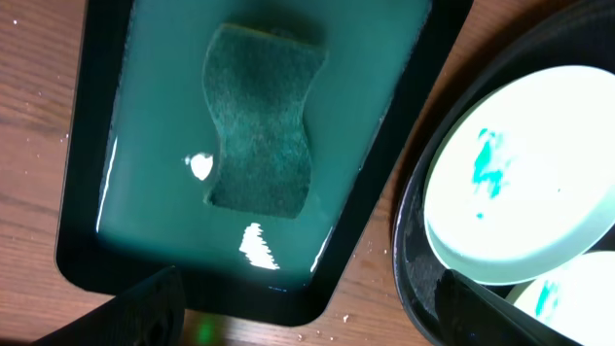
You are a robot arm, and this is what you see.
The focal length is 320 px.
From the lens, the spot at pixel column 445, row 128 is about 9.2 inches away.
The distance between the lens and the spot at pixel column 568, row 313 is 12.6 inches.
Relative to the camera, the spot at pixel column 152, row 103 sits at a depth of 8.3 inches.
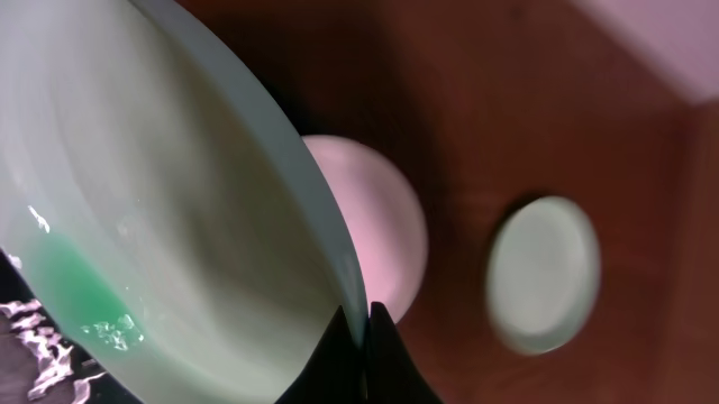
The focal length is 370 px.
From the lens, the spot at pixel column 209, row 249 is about 5.0 inches away.
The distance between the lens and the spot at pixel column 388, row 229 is 13.6 inches.
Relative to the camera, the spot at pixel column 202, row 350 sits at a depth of 5.7 inches.
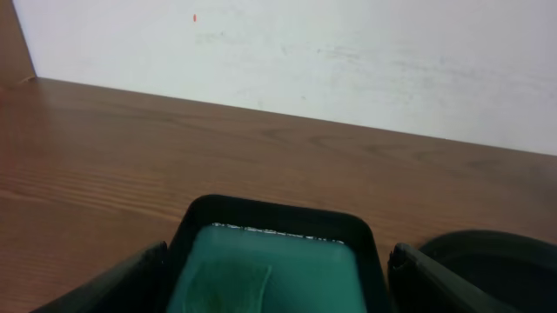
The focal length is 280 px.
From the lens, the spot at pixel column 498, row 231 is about 13.7 inches away.
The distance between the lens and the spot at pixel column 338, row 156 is 19.3 inches.
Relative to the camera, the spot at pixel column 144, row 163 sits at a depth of 16.1 inches.
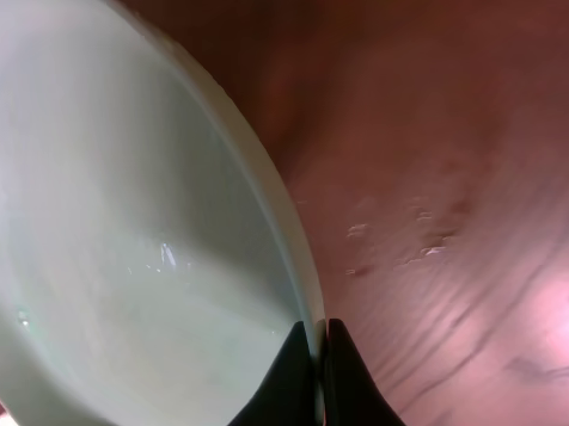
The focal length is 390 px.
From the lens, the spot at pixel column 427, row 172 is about 7.5 inches away.
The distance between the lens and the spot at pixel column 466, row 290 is 7.9 inches.
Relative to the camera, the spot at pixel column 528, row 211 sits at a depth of 7.0 inches.
